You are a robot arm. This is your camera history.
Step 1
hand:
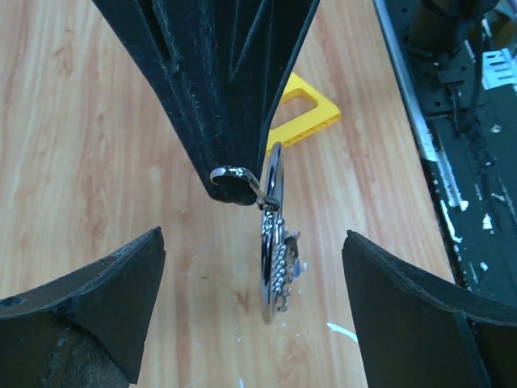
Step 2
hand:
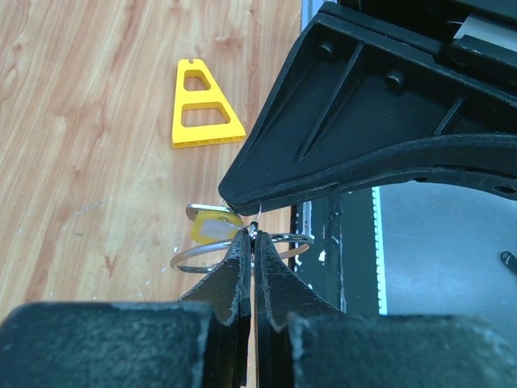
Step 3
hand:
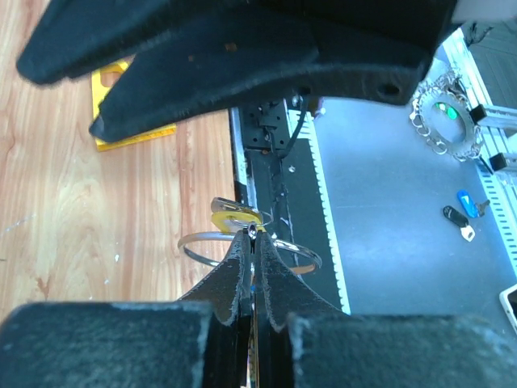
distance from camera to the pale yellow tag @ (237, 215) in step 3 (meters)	0.16
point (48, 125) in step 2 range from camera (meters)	0.40
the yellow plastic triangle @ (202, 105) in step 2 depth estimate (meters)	0.47
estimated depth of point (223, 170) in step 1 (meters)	0.10
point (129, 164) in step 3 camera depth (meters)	0.41
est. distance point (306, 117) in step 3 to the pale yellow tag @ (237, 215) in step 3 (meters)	0.41
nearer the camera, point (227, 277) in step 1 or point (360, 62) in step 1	point (227, 277) in step 1
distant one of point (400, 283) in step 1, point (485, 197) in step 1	point (485, 197) in step 1
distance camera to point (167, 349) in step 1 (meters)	0.34
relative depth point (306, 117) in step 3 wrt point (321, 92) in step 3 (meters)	0.41
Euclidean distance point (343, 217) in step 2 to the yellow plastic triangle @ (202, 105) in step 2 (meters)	0.24
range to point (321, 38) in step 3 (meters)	0.11
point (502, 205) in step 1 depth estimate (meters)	0.35
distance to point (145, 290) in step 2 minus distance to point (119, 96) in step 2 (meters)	-0.07
